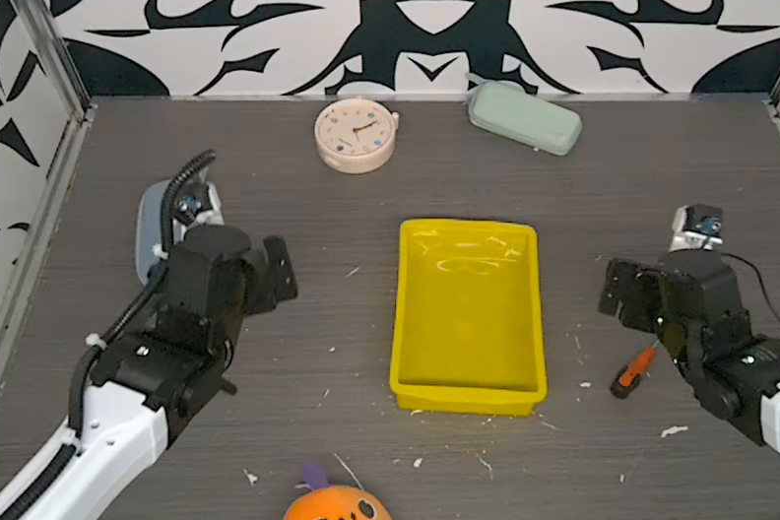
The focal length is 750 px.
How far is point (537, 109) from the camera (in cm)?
120.6
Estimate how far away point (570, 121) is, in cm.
117.4
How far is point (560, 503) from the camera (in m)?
0.838
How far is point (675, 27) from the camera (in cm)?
117.6
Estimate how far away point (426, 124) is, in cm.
120.4
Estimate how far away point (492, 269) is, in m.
1.031
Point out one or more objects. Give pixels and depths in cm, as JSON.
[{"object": "orange black screwdriver", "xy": [620, 387], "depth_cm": 90.0}, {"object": "yellow plastic bin", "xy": [469, 337], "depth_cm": 97.4}, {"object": "green pencil case", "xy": [551, 126], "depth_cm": 116.7}]
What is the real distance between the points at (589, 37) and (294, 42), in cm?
47.0
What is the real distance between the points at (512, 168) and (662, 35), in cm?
32.4
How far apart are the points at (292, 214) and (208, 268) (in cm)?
49.5
